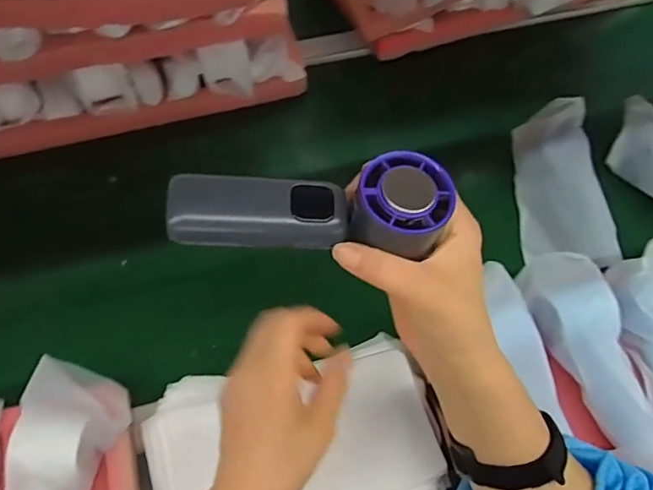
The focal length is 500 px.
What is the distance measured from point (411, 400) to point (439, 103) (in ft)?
2.464

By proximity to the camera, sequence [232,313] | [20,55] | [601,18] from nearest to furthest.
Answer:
[20,55] < [232,313] < [601,18]

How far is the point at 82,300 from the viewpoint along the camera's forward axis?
2.175ft

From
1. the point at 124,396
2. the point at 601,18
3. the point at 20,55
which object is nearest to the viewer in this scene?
the point at 124,396

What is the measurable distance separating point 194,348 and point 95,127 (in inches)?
12.78

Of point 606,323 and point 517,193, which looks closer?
point 606,323

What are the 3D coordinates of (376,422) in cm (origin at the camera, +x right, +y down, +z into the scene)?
(4.4, 16.0, 43.5)

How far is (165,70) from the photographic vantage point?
0.616m

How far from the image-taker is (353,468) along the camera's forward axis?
42.2 cm

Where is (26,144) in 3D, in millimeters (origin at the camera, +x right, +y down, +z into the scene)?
(-359, -118, 610)

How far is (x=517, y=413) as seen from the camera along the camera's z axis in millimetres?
315

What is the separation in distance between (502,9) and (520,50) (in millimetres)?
198

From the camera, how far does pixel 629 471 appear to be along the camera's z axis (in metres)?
0.344

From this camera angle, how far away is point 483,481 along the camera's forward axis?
33.4 centimetres

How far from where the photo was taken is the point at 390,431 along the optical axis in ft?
1.414

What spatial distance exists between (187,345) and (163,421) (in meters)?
0.307

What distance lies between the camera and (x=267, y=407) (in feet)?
0.956

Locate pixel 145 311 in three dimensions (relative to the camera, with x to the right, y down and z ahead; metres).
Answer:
(-0.261, 0.098, 0.710)

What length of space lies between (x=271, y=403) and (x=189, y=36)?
0.465 metres

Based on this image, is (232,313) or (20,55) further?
(232,313)

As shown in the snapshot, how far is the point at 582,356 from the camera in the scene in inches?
16.61

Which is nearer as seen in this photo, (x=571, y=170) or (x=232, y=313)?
(x=571, y=170)

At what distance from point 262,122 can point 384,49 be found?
224mm
